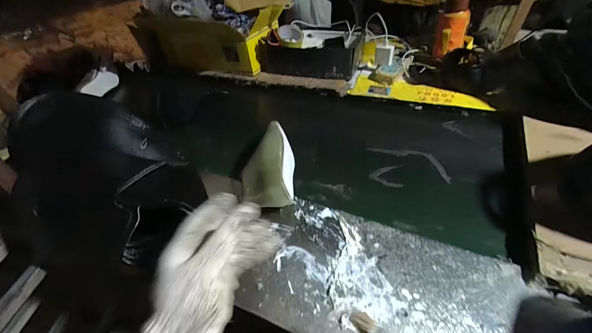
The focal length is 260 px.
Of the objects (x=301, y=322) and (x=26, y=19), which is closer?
(x=301, y=322)

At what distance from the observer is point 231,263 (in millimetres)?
290

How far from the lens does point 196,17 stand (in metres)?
0.856

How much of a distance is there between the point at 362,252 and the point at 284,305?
148 mm

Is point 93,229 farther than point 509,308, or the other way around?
point 93,229

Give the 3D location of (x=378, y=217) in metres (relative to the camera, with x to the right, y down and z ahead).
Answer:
(0.203, 0.124, 0.645)

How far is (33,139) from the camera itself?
18.98 inches

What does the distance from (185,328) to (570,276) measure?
0.490m

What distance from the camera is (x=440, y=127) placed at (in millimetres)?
711

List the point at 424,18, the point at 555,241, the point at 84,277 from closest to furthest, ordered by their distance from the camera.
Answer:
the point at 555,241, the point at 84,277, the point at 424,18

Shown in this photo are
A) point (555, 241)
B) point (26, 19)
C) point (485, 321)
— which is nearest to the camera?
point (485, 321)

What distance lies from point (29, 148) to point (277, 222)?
472 mm

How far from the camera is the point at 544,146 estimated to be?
1.803 ft

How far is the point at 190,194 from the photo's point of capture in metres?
0.449

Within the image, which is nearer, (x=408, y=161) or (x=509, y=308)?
(x=509, y=308)

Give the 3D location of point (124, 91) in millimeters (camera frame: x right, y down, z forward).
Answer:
(-673, -292, 1032)

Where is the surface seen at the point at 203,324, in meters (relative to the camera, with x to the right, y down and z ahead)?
(-0.078, 0.134, 0.224)

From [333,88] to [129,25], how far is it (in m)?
0.794

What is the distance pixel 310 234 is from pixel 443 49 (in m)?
0.762

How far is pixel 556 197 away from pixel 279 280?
469 mm

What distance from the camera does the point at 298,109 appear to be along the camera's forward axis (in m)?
0.844

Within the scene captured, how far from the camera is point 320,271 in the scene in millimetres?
407

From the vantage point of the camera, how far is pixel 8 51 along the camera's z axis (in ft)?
2.357
